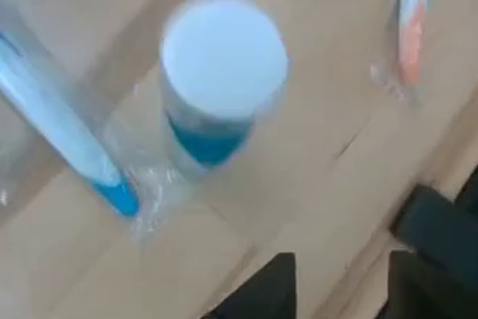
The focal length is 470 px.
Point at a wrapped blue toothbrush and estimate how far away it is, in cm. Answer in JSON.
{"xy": [26, 83], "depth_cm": 14.6}
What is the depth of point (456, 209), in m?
0.194
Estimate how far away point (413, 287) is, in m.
0.088
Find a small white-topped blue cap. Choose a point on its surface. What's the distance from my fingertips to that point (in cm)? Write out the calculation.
Where the fingertips would meet: at (347, 269), depth ~ 11.0 cm
Small white-topped blue cap: at (217, 67), depth ~ 8.2 cm
Forward = object depth - fingertip depth = 8.2 - 11.0 = -2.8 cm
Right of the fingertips ~ -2.5 cm
Down from the fingertips ~ -4.0 cm
Total distance = sqrt(forward**2 + right**2 + down**2) = sqrt((-2.8)**2 + (-2.5)**2 + (-4.0)**2) = 5.5 cm
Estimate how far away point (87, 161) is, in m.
0.151
